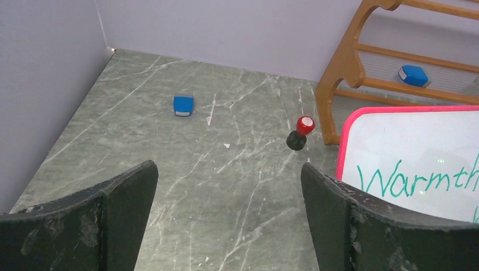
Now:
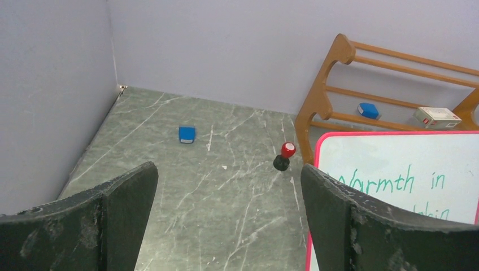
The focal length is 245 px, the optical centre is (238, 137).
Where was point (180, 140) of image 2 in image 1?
[175, 112]
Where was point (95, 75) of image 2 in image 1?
[70, 34]
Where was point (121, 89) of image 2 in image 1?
[113, 52]
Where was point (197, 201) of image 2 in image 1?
[191, 187]
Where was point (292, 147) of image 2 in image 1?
[310, 122]
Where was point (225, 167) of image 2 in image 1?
[227, 145]
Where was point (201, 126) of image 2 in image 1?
[201, 96]
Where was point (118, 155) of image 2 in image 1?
[101, 130]
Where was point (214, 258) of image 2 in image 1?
[207, 258]
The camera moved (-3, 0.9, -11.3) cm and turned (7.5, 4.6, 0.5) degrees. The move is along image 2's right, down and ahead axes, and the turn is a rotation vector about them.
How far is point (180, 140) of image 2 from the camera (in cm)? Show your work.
Match in image 1: (175, 112)
Lens distortion: small
With the camera's turn undone = (175, 112) rotated by (-7.5, -4.6, -0.5) degrees = (154, 145)
Shift in x = 154 - 180 = -26 px
Pixels from centre = 154 - 238 = -84 px
Depth = (focal length × move right - pixels from centre × move ahead) / shift = (245 × (-3) - (-84) × (-11.3)) / (-26) = (-735 - 949.2) / (-26) = -1684.2 / (-26) = 64.8 cm
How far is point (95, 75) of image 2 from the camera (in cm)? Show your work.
Match in image 1: (70, 34)
Lens distortion: small
With the camera's turn undone = (70, 34) rotated by (-7.5, -4.6, -0.5) degrees = (47, 67)
Shift in x = 47 - 95 = -48 px
Pixels from centre = 47 - 238 = -191 px
Depth = (focal length × move right - pixels from centre × move ahead) / shift = (245 × (-3) - (-191) × (-11.3)) / (-48) = (-735 - 2158.3) / (-48) = -2893.3 / (-48) = 60.3 cm
